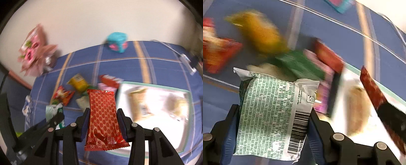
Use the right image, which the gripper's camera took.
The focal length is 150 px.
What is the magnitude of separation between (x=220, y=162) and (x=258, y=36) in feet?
0.679

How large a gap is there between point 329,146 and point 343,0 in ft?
1.211

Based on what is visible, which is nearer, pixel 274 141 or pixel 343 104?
pixel 274 141

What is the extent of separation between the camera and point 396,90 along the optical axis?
0.384 meters

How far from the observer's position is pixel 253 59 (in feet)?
0.821

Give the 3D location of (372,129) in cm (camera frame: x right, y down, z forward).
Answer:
(15.5, 10.5, 30.7)

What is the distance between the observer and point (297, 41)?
295 mm

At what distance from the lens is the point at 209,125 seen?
0.191 meters

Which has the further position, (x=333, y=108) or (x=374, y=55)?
(x=374, y=55)

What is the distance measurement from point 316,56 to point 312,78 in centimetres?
7.2

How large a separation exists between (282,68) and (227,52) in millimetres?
96

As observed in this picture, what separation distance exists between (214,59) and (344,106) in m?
0.250

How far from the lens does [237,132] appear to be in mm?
93

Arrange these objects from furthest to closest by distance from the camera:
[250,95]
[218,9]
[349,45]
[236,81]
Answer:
[349,45] > [218,9] > [236,81] > [250,95]

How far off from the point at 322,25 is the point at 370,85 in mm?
231

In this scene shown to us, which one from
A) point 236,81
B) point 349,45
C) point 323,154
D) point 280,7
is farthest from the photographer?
point 349,45

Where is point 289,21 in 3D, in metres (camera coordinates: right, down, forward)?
(-0.028, -0.129, 0.304)

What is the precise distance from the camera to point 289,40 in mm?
288

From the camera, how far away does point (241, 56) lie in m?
0.243

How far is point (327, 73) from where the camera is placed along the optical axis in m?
0.271

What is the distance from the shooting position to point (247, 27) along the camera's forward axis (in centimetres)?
22.8

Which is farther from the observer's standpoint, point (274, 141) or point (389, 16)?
point (389, 16)

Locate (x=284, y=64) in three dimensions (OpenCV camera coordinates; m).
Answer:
(-0.029, -0.027, 0.223)
